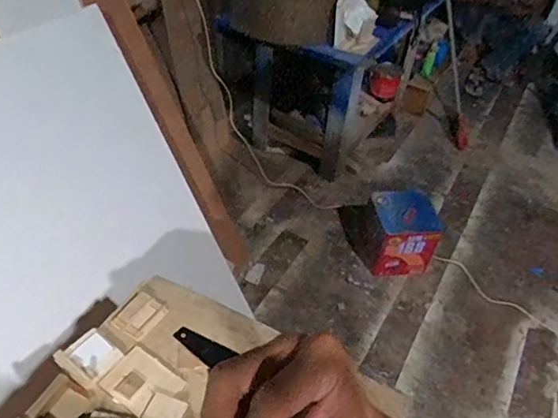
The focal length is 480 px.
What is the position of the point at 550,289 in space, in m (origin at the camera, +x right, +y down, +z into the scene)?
(1.094, 0.327, 2.028)

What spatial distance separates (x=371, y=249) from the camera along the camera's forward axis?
6.926 feet

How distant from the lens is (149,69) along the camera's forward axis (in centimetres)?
168.0

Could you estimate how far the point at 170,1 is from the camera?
222.2cm

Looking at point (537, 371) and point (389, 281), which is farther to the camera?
point (389, 281)

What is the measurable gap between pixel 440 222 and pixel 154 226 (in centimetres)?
134.5

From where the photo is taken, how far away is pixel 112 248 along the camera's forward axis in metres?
1.353

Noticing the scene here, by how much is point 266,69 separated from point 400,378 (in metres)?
1.503

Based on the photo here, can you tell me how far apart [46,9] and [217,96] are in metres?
1.156

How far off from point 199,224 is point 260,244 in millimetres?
618

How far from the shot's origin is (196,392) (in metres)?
0.775

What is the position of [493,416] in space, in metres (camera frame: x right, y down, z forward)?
(0.677, 0.655, 1.576)

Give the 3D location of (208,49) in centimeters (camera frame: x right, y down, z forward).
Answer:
(-33.8, -76.7, 230.2)

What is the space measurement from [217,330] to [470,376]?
1141 mm

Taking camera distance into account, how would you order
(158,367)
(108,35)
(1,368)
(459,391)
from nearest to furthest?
(158,367)
(1,368)
(108,35)
(459,391)

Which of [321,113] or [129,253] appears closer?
[129,253]

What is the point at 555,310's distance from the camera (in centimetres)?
196.6

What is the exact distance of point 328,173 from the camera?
264.1 centimetres

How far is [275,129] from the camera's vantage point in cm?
264.2

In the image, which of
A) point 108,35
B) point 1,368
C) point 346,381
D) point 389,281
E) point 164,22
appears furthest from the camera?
point 164,22

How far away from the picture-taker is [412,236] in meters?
1.875

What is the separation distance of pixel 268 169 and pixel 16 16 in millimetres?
1655

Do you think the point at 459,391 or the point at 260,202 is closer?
the point at 459,391
